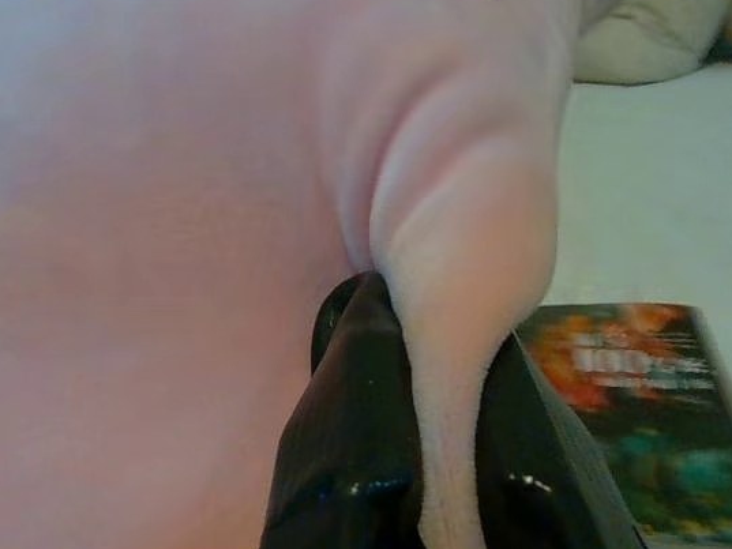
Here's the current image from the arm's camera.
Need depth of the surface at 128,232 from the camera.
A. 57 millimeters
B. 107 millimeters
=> B.
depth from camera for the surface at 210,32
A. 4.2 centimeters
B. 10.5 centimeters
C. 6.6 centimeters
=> B.
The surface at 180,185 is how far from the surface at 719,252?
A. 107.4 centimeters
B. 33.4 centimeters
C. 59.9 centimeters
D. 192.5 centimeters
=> C.
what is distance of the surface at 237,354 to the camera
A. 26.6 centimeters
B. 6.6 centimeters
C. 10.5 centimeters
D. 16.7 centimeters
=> C.
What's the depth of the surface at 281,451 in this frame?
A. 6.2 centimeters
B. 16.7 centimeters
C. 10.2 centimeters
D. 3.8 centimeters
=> A.
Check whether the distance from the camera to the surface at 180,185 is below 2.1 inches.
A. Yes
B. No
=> B.
